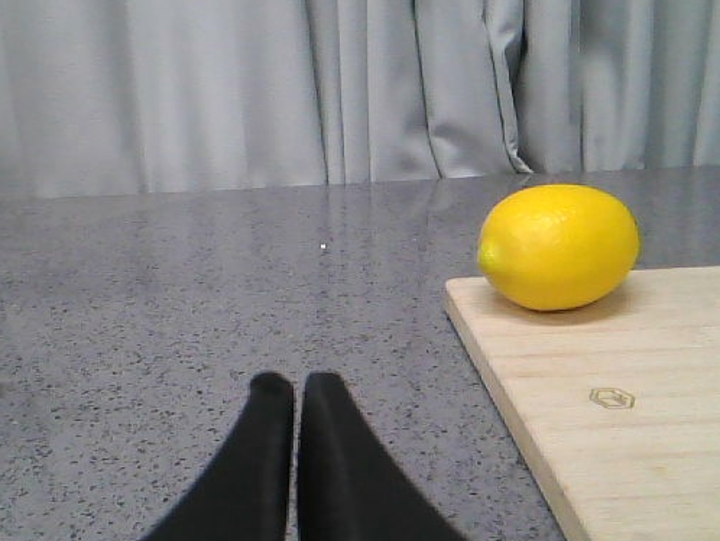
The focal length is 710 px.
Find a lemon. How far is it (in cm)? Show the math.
Location: (560, 243)
Opposite edges: (479, 247), (638, 247)
Span in the image = 638 - 479 = 159 px
Actual span: about 7.7 cm
Distance from the camera = focal length * actual span / span in the image = 710 * 7.7 / 159 = 34.4 cm
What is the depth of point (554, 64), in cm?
69.7
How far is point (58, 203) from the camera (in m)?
0.72
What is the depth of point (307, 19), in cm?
70.8
